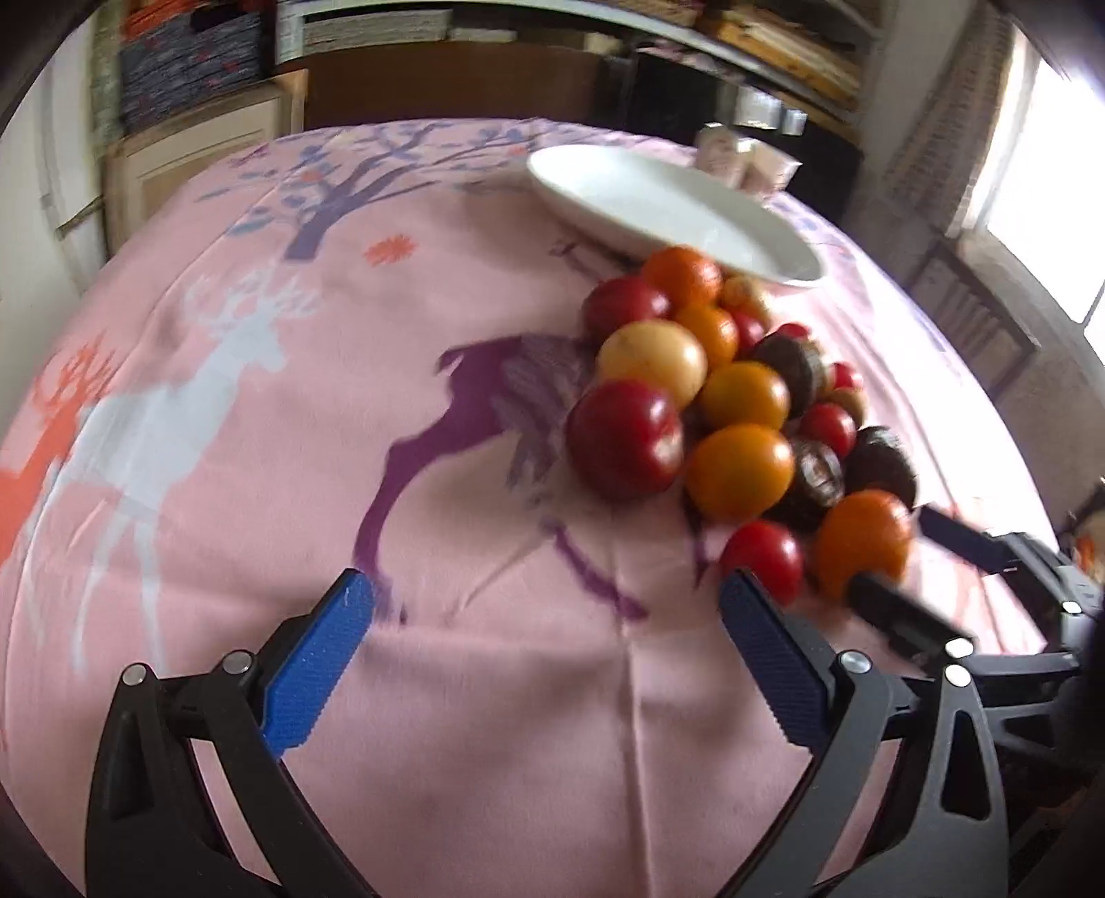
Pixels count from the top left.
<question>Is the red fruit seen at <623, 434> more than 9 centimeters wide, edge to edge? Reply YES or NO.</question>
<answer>NO</answer>
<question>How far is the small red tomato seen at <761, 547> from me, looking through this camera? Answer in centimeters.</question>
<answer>~12.2 centimeters</answer>
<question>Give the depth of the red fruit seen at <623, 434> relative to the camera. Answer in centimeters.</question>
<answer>~12.7 centimeters</answer>
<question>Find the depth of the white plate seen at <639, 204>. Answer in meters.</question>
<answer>~0.322 meters</answer>
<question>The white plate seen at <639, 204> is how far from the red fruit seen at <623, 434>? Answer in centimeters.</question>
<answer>~29.7 centimeters</answer>
